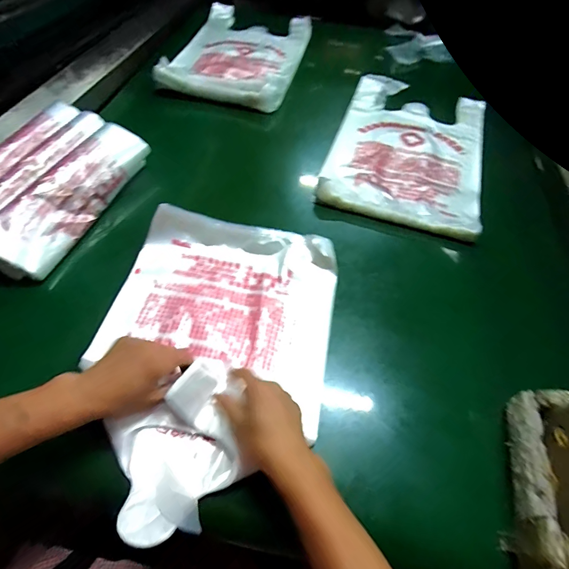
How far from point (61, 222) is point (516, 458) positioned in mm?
666

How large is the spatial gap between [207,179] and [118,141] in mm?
495

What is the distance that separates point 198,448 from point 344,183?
19.07 inches

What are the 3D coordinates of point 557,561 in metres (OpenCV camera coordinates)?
(0.233, 0.236, 0.294)

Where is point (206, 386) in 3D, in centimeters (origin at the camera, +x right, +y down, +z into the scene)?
(-8.7, 11.4, 38.6)

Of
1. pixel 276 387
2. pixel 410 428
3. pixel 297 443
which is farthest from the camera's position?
pixel 410 428

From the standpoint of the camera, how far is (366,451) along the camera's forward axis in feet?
1.269

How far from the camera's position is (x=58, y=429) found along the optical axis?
323mm

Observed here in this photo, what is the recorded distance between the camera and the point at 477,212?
0.611 metres

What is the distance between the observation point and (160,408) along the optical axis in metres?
0.384

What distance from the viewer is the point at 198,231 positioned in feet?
1.737

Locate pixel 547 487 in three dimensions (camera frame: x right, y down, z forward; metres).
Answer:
(0.252, 0.194, 0.330)

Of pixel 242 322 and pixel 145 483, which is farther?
pixel 242 322

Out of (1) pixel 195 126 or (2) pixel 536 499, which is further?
(1) pixel 195 126

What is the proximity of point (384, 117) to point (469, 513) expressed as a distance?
737 mm

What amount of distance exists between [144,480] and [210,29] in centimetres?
111.1

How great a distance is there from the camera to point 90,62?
2.385 feet

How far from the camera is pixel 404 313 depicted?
0.504 meters

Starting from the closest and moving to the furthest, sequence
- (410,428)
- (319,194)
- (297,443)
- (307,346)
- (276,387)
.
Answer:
1. (297,443)
2. (276,387)
3. (410,428)
4. (307,346)
5. (319,194)

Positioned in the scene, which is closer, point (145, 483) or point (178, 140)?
point (145, 483)

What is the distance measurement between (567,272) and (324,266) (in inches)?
14.26

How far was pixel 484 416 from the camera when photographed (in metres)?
0.409

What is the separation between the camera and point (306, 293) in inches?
19.62
